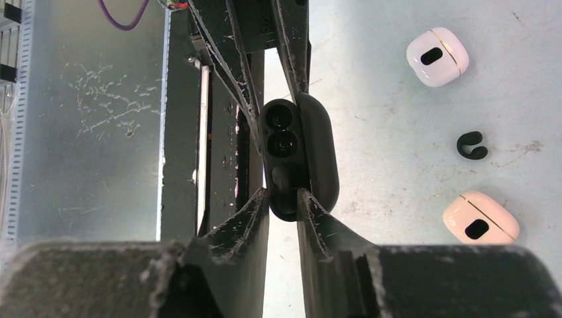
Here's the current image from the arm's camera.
Would the beige case at [473, 207] mostly fit inside a crop of the image's left half?
no

Is the black earbud at [471, 138] most distant from the left or right edge of the photo?
left

